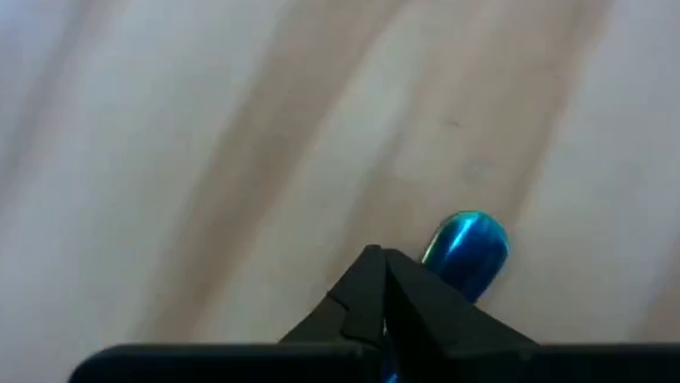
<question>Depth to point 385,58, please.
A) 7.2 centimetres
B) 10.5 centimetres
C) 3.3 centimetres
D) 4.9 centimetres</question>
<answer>B)</answer>
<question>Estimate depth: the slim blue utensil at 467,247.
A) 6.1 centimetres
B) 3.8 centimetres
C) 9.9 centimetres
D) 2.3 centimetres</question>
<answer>C)</answer>
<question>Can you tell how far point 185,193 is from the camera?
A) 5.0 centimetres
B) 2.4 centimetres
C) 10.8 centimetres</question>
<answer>C)</answer>
